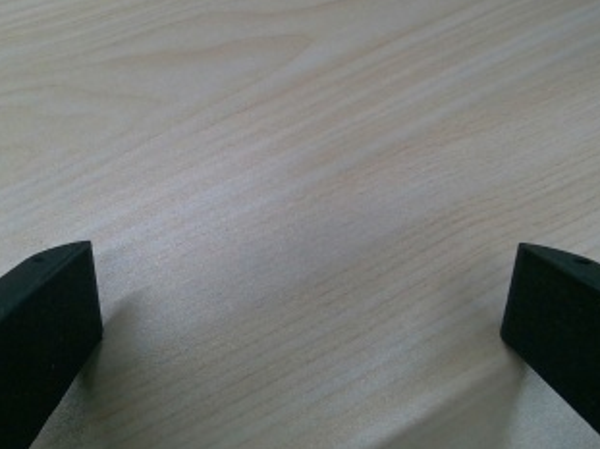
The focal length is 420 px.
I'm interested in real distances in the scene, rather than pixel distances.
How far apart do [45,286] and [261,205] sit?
76mm

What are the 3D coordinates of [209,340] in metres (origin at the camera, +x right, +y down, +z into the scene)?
(-0.025, 0.032, 0.115)

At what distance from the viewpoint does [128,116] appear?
146mm

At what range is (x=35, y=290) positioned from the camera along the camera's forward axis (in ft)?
0.21

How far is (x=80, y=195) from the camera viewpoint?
0.13 meters

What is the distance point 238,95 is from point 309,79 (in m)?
0.03

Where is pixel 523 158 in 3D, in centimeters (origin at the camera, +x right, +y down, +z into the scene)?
(7.8, -2.3, 15.4)

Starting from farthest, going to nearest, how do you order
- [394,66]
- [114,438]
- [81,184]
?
[394,66], [81,184], [114,438]

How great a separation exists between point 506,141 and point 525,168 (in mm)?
12

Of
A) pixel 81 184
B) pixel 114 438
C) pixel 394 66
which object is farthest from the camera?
pixel 394 66

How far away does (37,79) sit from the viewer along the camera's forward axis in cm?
14.9

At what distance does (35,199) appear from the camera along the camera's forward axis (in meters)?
0.13

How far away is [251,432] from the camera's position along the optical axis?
10.5 centimetres

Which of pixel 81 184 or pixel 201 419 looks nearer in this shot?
pixel 201 419

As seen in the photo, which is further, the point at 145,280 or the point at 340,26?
the point at 340,26

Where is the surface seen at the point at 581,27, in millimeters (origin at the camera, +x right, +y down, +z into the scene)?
(117, -83, 186)

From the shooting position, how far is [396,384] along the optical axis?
0.377ft

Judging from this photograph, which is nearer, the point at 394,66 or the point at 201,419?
the point at 201,419

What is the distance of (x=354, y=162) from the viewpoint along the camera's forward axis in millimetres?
146

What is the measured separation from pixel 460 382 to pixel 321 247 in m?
0.05

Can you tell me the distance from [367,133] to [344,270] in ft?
0.17

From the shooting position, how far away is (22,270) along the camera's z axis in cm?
7.2

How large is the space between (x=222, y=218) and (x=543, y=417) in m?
0.10
